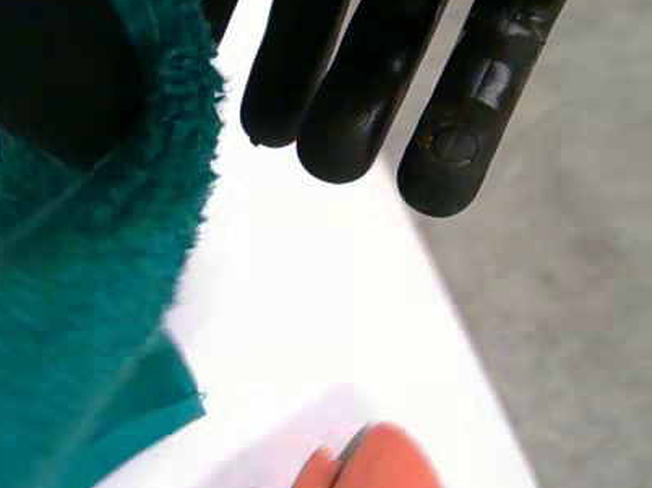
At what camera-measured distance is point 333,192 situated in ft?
2.01

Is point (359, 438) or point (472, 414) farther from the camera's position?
point (472, 414)

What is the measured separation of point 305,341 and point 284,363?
1.35 inches

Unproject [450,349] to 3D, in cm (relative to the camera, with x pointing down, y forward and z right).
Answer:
(10.8, 69.2, 12.6)

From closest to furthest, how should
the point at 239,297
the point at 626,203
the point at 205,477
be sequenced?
the point at 205,477
the point at 239,297
the point at 626,203

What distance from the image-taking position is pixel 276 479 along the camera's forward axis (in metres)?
0.42

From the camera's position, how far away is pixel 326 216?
58.8 cm

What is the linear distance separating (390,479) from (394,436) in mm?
41

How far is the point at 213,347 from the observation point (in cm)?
41.8

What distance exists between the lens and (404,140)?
2.353 ft

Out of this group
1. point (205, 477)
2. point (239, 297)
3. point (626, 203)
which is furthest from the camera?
point (626, 203)

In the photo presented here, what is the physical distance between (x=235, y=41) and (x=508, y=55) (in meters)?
0.49

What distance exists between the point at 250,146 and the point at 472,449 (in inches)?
14.33

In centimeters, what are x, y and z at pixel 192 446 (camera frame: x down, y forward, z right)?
(11.9, 37.9, -7.9)

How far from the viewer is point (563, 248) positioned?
2.188ft

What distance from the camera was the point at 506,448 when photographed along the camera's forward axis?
71.2 centimetres

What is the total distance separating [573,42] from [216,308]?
1.386 feet

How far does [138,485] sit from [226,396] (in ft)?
0.28

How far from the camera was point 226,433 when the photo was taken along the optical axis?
1.321 ft

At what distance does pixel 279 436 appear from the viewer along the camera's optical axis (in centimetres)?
43.9

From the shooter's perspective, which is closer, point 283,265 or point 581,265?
point 283,265

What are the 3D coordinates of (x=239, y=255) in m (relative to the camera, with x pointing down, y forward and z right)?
(0.008, 0.470, -0.065)

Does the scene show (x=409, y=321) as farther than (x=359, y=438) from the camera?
Yes
